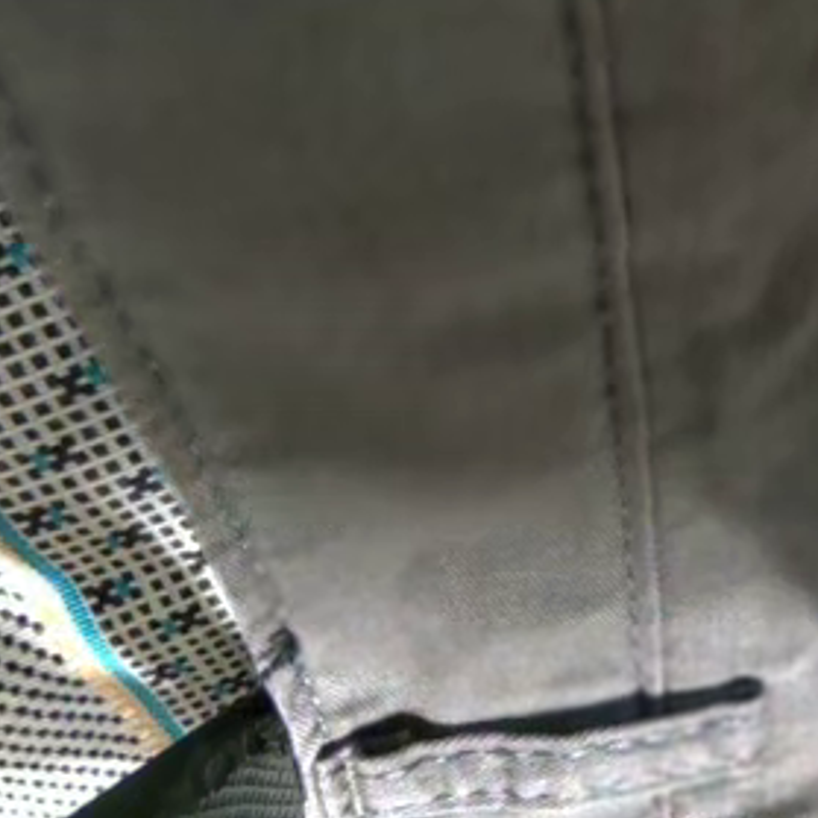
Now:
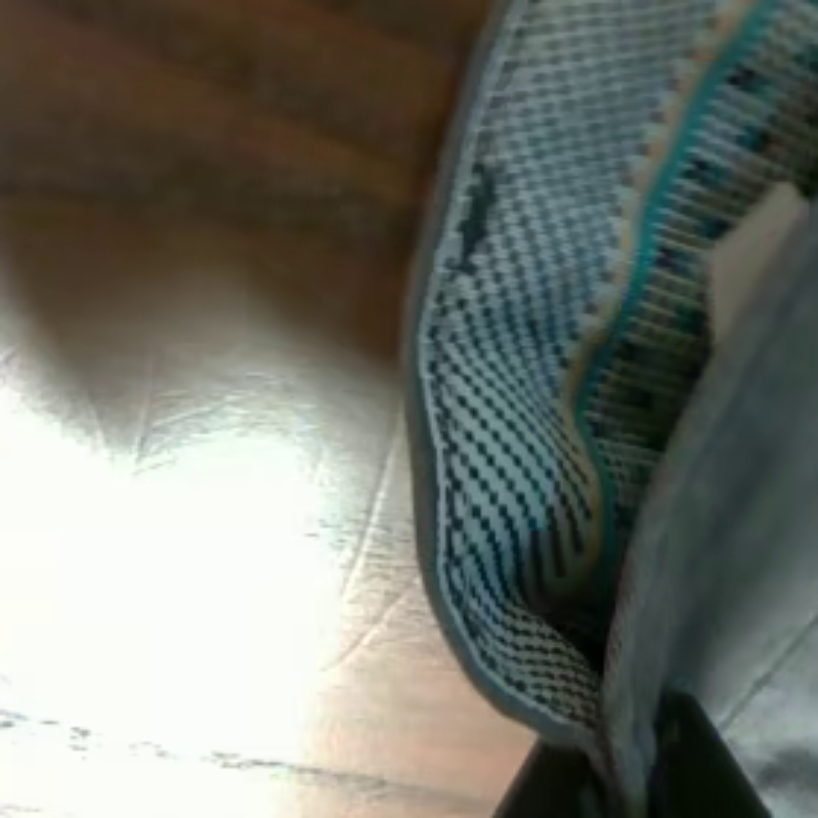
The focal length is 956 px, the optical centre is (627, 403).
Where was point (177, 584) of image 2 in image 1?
out of view
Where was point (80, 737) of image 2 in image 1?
out of view
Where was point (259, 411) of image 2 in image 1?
out of view
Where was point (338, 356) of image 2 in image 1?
out of view
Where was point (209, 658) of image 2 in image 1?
out of view
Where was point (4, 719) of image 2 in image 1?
out of view
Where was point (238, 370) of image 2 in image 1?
out of view
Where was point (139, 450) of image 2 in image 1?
out of view
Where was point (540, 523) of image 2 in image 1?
out of view
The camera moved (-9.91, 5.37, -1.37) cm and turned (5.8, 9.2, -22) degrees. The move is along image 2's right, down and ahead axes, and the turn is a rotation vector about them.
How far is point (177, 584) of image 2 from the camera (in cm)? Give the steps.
Match in image 1: out of view, so can't triangulate
Depth ≈ 10.1 cm
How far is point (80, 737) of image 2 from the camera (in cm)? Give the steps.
Match in image 1: out of view, so can't triangulate
Depth ≈ 10.7 cm
